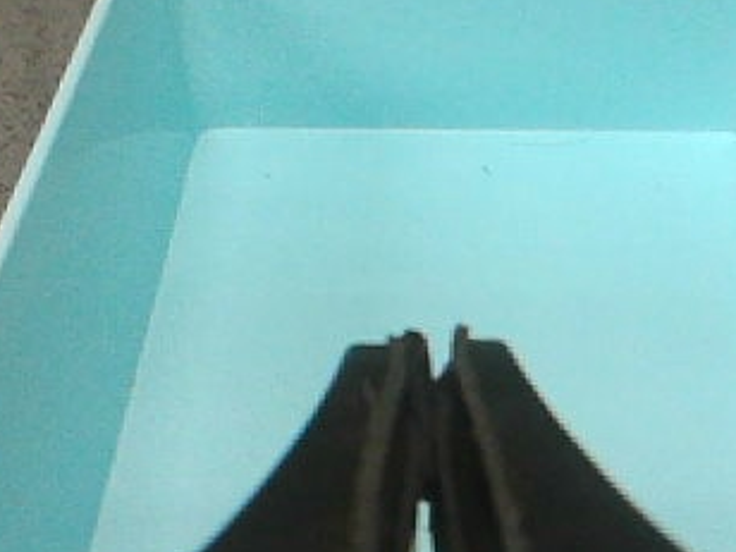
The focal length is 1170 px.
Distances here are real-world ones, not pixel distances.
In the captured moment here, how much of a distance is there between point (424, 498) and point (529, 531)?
0.039 m

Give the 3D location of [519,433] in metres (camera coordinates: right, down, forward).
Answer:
(0.013, 0.013, 0.099)

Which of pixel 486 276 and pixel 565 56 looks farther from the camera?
pixel 565 56

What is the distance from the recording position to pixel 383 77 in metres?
0.441

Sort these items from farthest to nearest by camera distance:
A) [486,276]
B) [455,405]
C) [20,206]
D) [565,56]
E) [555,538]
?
[565,56] → [486,276] → [20,206] → [455,405] → [555,538]

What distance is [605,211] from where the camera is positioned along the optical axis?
1.386 feet

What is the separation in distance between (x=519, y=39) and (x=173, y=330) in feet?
0.537

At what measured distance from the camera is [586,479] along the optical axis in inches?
3.57

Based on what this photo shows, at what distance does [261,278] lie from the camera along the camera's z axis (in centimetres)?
40.0

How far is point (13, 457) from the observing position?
268mm

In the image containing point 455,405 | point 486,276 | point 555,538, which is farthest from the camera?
point 486,276

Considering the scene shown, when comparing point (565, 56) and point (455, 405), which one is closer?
point (455, 405)

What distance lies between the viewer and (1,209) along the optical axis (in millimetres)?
436

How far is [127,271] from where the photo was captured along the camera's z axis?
14.15 inches

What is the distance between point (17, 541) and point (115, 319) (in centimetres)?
9.0

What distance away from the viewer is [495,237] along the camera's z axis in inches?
16.26

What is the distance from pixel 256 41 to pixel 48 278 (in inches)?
6.70

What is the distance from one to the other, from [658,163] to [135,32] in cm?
20.2

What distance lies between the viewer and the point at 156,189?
0.395 meters

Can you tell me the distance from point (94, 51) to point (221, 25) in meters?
0.106

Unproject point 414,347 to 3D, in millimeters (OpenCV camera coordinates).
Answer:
(5, 7, 123)

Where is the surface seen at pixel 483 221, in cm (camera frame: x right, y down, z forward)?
(4.2, -2.0, 41.9)

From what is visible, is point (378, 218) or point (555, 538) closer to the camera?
point (555, 538)
